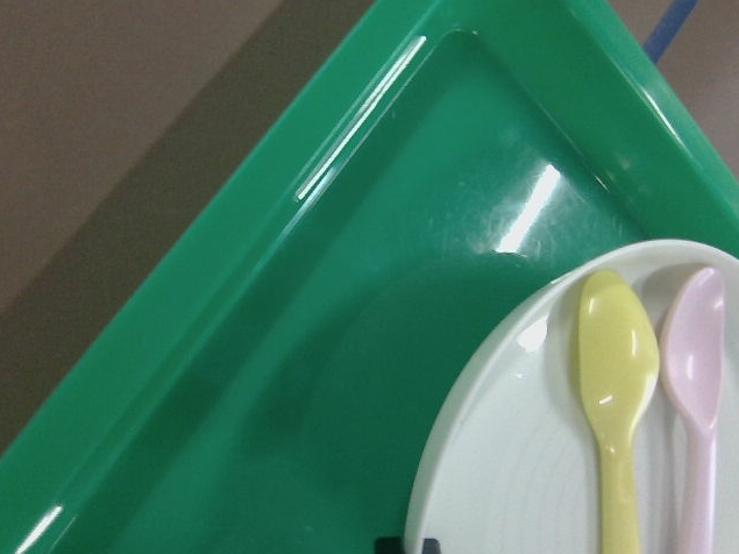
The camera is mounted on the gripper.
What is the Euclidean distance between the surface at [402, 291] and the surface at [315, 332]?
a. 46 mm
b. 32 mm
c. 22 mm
b

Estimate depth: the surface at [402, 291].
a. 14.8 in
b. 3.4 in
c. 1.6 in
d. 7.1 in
d

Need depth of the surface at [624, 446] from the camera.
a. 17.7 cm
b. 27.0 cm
a

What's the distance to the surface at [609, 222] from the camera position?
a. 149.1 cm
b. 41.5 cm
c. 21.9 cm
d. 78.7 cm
c

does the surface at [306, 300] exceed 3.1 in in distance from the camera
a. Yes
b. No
a

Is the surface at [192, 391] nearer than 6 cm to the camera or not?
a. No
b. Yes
a

